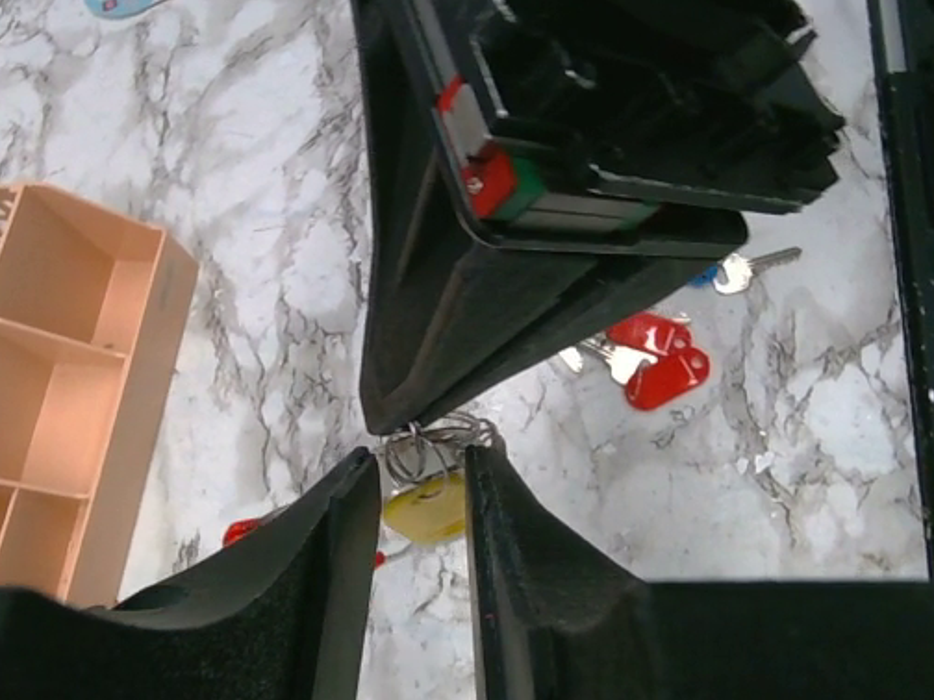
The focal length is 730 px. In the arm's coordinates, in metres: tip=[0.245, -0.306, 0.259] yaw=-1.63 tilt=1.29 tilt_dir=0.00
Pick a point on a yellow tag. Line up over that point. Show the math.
Yellow tag: at (427, 515)
Going straight down, the gripper lands at: (442, 488)
Offset right in the picture ≈ -0.006 m
Offset up in the picture ≈ -0.003 m
Picture right, in the arm's axes = (cos(yaw), sin(yaw)) = (cos(-1.63), sin(-1.63)) = (-0.059, -0.998)
Picture up, in the arm's axes = (-sin(yaw), cos(yaw)) = (0.998, -0.059)
Move = offset right × picture right + offset up × picture up = -0.006 × (-0.059, -0.998) + (-0.003) × (0.998, -0.059) = (-0.003, 0.006) m
Goal = tip + move = (0.245, -0.306) + (-0.003, 0.006) = (0.242, -0.300) m
Distance to move = √((-0.003)² + 0.006²) = 0.007 m
Lined up already (within 0.02 m)? 0.007 < 0.02, so yes
